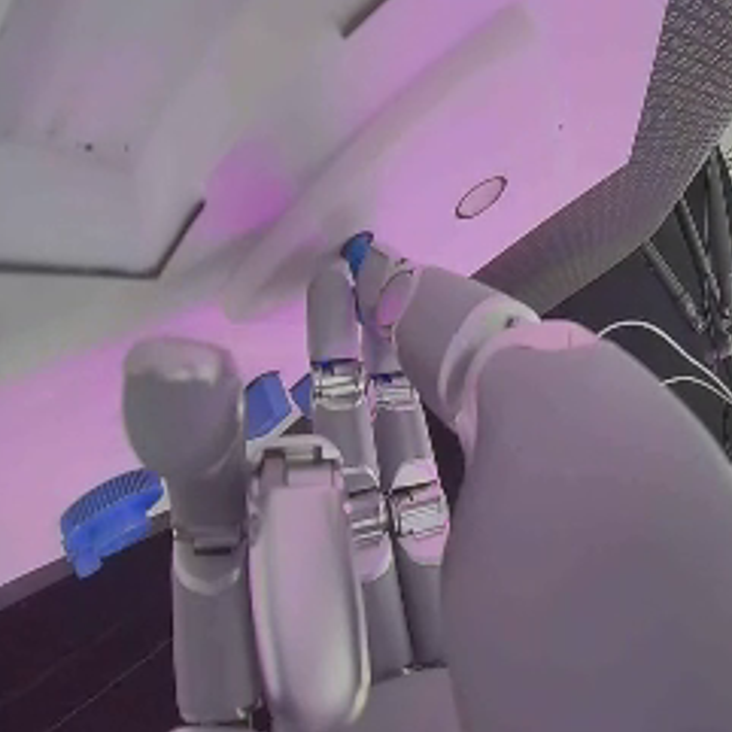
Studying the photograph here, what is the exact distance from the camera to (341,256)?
133 mm

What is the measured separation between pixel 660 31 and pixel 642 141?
9.5 cm

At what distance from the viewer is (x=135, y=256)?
67mm

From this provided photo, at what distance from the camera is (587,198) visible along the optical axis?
0.749 feet

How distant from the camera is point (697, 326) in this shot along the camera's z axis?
52.5 cm

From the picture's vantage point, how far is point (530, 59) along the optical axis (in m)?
0.097

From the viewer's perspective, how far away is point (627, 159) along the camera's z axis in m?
0.198

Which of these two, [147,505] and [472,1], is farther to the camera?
[147,505]

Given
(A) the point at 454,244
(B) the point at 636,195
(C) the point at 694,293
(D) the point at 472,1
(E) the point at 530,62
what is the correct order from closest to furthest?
(D) the point at 472,1
(E) the point at 530,62
(A) the point at 454,244
(B) the point at 636,195
(C) the point at 694,293

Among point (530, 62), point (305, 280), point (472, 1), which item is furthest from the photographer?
point (305, 280)

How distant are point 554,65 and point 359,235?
2.88 inches

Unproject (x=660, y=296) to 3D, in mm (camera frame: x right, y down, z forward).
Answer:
(493, -110, 571)

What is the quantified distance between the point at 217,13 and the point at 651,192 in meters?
0.368

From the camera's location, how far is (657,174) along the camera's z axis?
0.821 ft

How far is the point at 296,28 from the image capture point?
5.1 cm

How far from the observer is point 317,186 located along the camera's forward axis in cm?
9.7

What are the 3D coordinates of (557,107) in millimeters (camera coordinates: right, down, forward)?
(62, -75, 123)

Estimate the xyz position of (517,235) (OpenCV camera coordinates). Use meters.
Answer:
(0.087, -0.064, 0.226)

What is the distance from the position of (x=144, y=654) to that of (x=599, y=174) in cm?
96.2

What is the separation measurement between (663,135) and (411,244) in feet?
0.568

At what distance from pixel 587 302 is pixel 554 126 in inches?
22.34

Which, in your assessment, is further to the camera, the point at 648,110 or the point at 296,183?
the point at 648,110

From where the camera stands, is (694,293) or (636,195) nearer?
(636,195)
